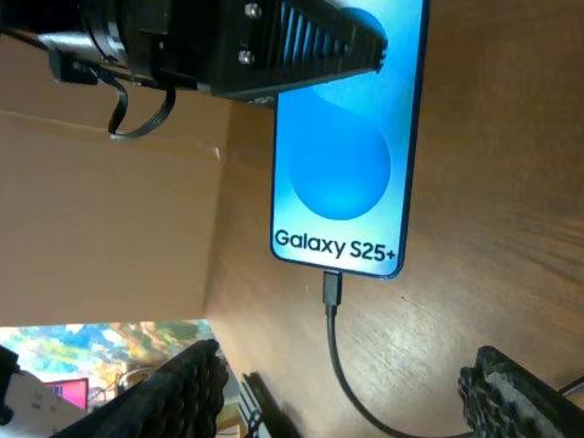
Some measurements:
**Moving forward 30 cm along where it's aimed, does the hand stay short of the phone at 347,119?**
no

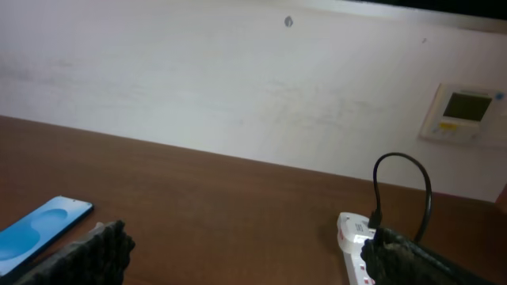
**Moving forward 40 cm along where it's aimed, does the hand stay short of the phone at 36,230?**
no

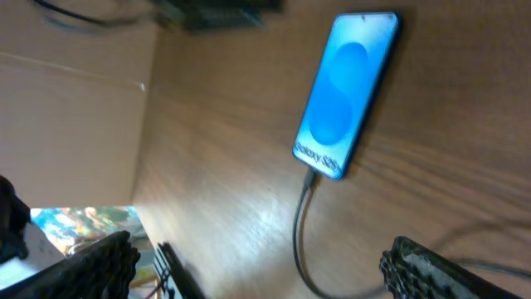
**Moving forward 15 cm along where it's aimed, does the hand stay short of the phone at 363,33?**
yes

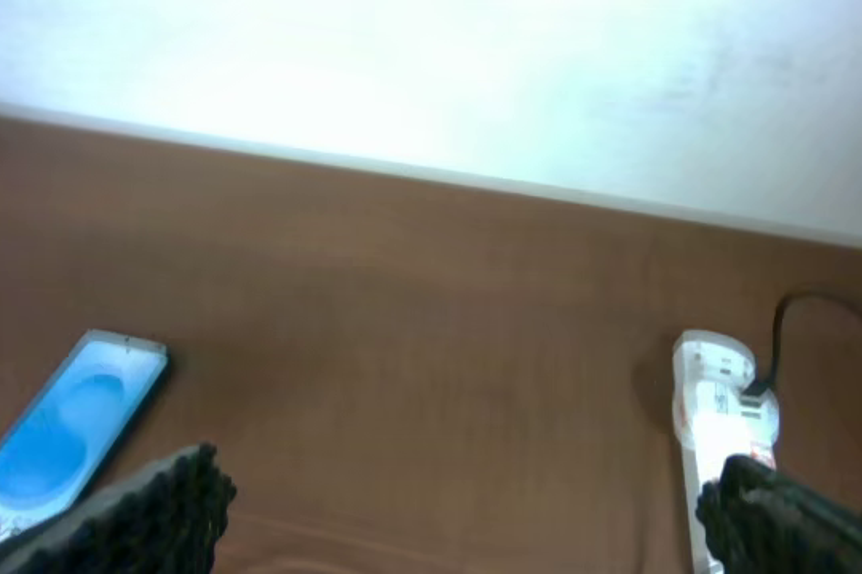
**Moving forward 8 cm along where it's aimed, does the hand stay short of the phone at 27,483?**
yes

